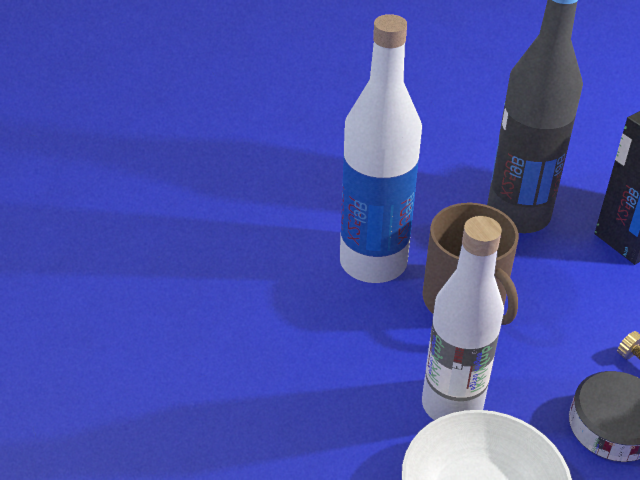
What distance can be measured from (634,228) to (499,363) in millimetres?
226

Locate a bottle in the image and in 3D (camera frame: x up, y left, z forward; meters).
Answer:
(380, 164), at (0.073, -0.059, 0.963)

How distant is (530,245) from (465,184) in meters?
0.122

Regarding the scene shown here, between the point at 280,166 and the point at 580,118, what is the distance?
15.91 inches

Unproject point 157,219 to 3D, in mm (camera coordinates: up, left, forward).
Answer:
(24, 188, 1147)

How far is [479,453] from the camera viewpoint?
91.4cm

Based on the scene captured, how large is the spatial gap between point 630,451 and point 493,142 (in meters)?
0.482

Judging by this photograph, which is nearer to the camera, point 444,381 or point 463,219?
point 444,381

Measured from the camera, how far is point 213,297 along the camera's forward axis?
1060 millimetres

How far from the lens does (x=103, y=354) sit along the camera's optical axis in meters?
1.001

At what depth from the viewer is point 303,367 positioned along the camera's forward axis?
99.2 cm

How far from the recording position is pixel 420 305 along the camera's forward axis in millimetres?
1055

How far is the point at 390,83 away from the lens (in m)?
0.924

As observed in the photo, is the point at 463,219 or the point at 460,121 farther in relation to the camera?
the point at 460,121

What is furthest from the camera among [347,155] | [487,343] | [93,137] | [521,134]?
[93,137]

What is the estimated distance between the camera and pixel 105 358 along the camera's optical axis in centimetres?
99.7

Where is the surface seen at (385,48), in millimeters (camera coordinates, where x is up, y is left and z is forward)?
(174, -60, 900)

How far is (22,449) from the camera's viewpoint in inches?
36.15
